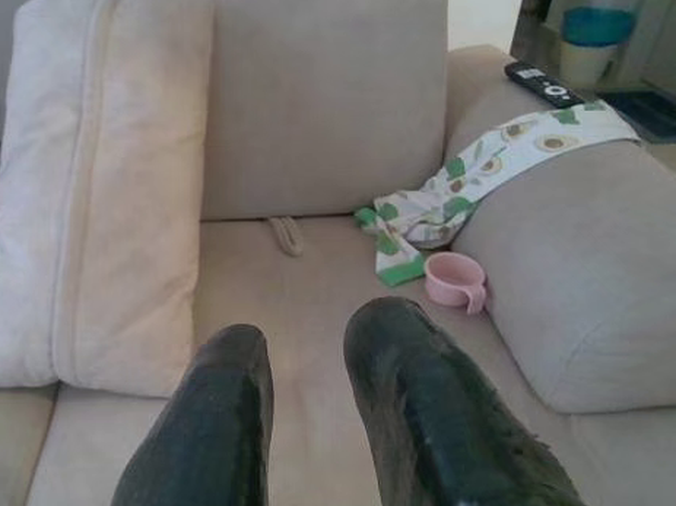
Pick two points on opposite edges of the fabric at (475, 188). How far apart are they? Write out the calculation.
Actual size: about 38.4 cm
Edge pixels: (376, 251), (608, 106)
Size in the image = sqrt((608 - 376)^2 + (251 - 106)^2) = 274 px
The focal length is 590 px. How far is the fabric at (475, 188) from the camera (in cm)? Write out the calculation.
Depth = focal length * actual size / size in the image = 590 * 38.4 / 274 = 82.7 cm
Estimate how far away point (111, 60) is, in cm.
71.3
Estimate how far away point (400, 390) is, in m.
0.07
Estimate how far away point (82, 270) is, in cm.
63.2
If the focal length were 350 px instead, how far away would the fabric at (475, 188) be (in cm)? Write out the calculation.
Depth = focal length * actual size / size in the image = 350 * 38.4 / 274 = 49.1 cm
